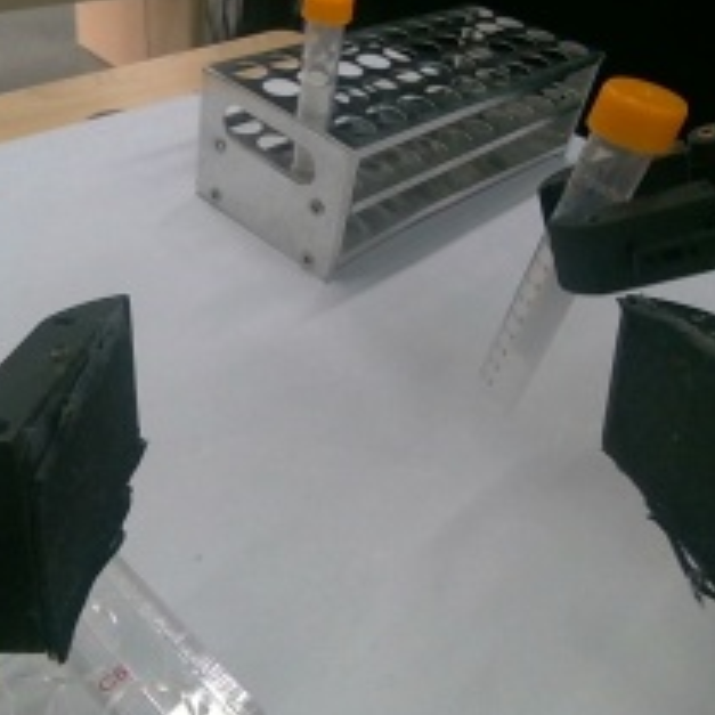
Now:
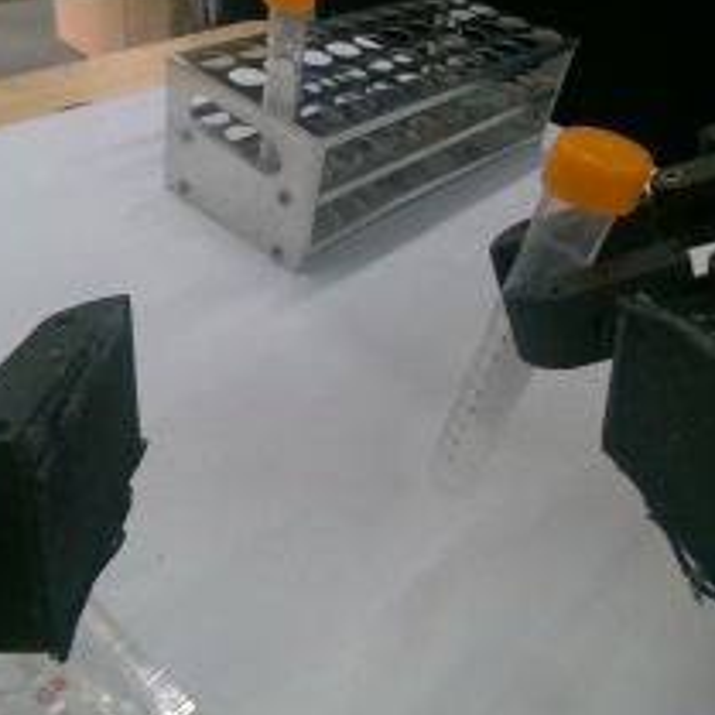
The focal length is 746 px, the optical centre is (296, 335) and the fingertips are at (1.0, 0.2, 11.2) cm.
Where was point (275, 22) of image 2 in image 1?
[310, 35]
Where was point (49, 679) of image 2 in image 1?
[111, 668]
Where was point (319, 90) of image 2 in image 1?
[349, 100]
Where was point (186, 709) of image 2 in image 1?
[241, 698]
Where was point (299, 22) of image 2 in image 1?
[334, 35]
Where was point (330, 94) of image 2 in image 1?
[362, 104]
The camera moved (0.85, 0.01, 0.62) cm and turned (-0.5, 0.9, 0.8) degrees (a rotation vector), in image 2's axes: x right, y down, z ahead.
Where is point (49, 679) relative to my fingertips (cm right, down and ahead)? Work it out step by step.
In image 1: (111, 668)
Lens distortion: small
Corrected for the turn = (111, 668) rotated by (0.5, -0.9, -0.8) degrees = (104, 664)
Disparity in x = 104 − 49 = 55 px
Pixels from centre = 104 − 296 = -192 px
Depth = (focal length × move right − pixels from centre × move ahead) / disparity = (746 × 0.85 − (-192) × 0.62) / 55 = (634.1 − (-119.04)) / 55 = 753.14 / 55 = 13.7 cm
Right of the camera = (x − centre x) × depth / focal length = (49 − 296) × 13.7 / 746 = -4.5 cm
Down from the camera = (y − centre y) × depth / focal length = (679 − 335) × 13.7 / 746 = 6.3 cm
Offset = (right, down, depth) − fingertips = (-4.5, 6.3, 13.7) − (1.0, 0.2, 11.2) = (-5.5, 6.1, 2.5) cm
If I closed now, would that point be between the fingertips? no
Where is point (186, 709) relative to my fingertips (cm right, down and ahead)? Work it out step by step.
In image 1: (241, 698)
Lens distortion: small
Corrected for the turn = (241, 698) rotated by (0.5, -0.9, -0.8) degrees = (234, 691)
Disparity in x = 234 − 186 = 48 px
Pixels from centre = 234 − 296 = -62 px
Depth = (focal length × move right − pixels from centre × move ahead) / disparity = (746 × 0.85 − (-62) × 0.62) / 48 = (634.1 − (-38.44)) / 48 = 672.54 / 48 = 14.0 cm
Right of the camera = (x − centre x) × depth / focal length = (186 − 296) × 14.0 / 746 = -2.1 cm
Down from the camera = (y − centre y) × depth / focal length = (709 − 335) × 14.0 / 746 = 7.0 cm
Offset = (right, down, depth) − fingertips = (-2.1, 7.0, 14.0) − (1.0, 0.2, 11.2) = (-3.1, 6.8, 2.8) cm
If I closed now, would that point be between the fingertips? no
